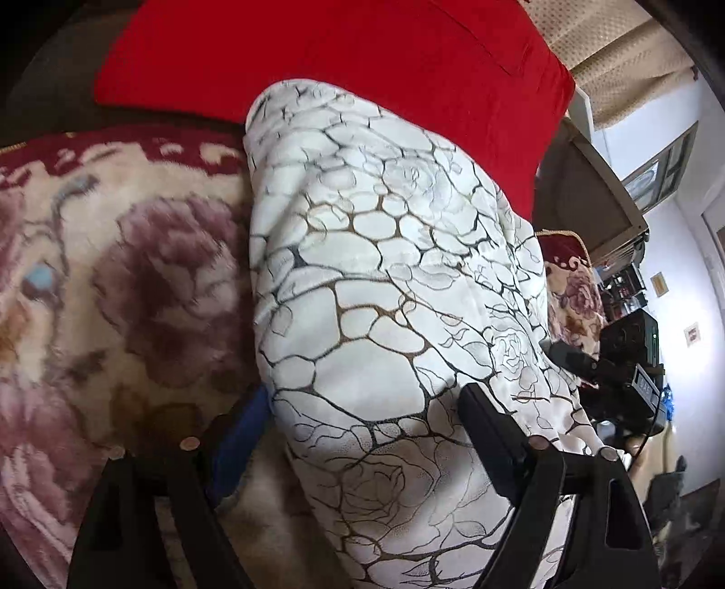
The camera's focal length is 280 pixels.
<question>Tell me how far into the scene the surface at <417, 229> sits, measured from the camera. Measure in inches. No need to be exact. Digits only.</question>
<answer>6</answer>
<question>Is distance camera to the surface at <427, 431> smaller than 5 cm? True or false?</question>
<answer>false</answer>
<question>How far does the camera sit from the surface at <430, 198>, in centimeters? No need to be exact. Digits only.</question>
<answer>16</answer>
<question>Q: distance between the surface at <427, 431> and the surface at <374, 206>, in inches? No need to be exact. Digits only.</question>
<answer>4</answer>
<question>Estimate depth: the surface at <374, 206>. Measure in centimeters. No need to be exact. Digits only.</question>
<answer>14</answer>
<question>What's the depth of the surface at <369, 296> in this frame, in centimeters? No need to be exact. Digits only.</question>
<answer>11</answer>
